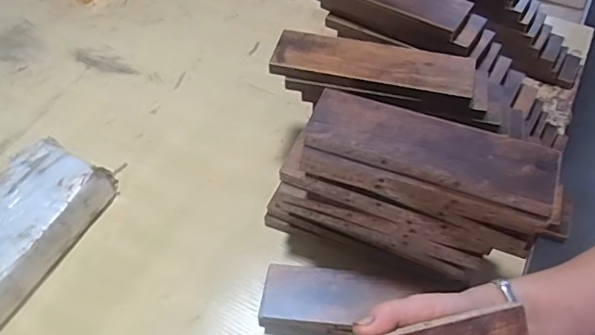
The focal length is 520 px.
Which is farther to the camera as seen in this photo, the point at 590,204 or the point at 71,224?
the point at 590,204

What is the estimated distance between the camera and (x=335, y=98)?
491 millimetres

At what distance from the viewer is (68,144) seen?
700 millimetres

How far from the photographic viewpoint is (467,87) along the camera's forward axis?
542mm

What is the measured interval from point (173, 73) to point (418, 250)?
1.512 ft

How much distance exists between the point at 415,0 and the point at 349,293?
1.149ft

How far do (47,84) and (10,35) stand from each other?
148 millimetres

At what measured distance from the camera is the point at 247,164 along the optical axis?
0.70 metres

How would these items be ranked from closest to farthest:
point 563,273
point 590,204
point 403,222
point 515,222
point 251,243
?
point 563,273, point 515,222, point 403,222, point 251,243, point 590,204

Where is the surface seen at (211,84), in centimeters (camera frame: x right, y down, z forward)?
(-12.8, -12.5, 78.4)

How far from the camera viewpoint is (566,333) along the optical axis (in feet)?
1.22

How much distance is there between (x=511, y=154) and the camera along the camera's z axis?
445mm

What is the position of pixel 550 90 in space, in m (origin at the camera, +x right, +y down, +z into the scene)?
(0.374, -0.113, 0.774)

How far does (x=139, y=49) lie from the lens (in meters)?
0.82

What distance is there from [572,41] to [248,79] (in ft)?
1.69

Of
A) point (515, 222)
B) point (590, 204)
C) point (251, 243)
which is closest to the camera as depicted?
point (515, 222)

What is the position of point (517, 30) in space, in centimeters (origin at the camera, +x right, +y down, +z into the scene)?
(30.7, -19.1, 73.3)

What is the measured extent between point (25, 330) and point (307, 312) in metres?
0.30

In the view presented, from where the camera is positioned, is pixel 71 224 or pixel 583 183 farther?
pixel 583 183

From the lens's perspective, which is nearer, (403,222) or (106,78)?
(403,222)

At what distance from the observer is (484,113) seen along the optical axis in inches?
21.58

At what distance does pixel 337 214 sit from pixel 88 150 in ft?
1.20

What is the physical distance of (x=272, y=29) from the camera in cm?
85.4
